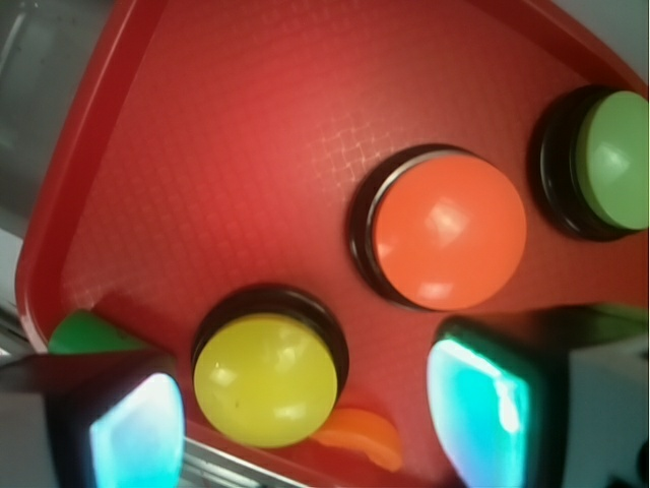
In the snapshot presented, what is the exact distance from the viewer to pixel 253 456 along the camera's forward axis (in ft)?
0.59

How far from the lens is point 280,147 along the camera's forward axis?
173 millimetres

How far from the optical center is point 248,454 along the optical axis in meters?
0.18

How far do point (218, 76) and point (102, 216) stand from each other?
3.79 inches

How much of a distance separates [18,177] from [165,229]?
0.299 feet

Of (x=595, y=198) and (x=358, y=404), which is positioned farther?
(x=358, y=404)

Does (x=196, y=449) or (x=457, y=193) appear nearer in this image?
(x=457, y=193)

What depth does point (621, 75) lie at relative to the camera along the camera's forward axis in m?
0.15

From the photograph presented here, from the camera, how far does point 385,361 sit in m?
0.19

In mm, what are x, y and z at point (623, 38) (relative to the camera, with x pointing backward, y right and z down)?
(-152, 169, -113)

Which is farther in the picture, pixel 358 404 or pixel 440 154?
pixel 358 404

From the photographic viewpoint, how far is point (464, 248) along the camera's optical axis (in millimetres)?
145

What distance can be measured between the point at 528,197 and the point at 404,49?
104 mm

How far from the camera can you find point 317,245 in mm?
180

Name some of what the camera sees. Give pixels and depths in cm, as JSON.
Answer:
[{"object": "yellow button", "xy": [264, 379], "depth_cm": 15.0}]

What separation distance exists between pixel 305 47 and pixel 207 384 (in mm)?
172

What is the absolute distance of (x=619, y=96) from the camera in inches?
5.58

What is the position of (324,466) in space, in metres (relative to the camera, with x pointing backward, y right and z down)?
(-0.188, 0.009, 0.126)
